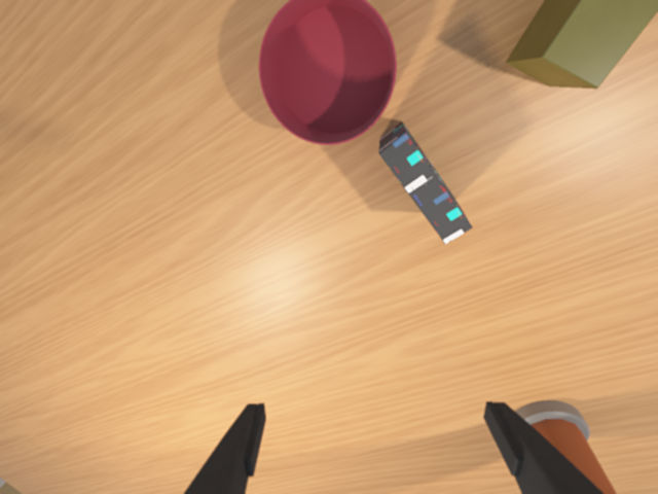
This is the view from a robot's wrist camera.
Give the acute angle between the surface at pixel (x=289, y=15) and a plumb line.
2 deg
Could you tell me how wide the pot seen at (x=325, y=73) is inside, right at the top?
10.6 centimetres
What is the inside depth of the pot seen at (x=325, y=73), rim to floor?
4.8 centimetres
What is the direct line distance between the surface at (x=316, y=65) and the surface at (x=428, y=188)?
15.4 centimetres
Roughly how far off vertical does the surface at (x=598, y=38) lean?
90 deg
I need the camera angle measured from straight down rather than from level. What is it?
28 deg
